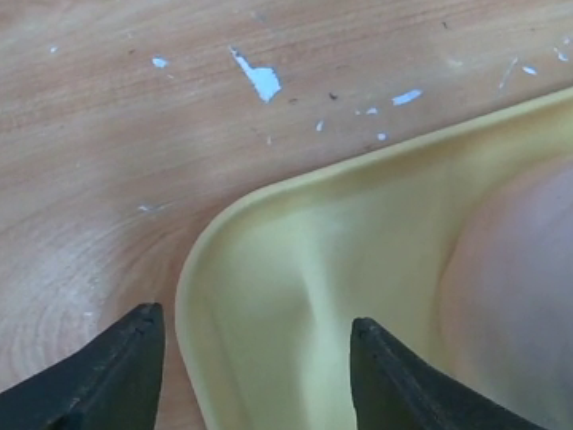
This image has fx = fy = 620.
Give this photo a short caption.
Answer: Gripper above a yellow tray on scuffed wood
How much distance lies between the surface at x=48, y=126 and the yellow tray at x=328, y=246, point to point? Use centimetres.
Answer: 8.3
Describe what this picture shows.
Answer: A pale yellow tray with a rounded pinkish object in it sits on a worn wooden surface, with two dark gripper fingers at the bottom edge.
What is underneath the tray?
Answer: A wooden surface
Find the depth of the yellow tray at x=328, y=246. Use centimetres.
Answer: 17.6
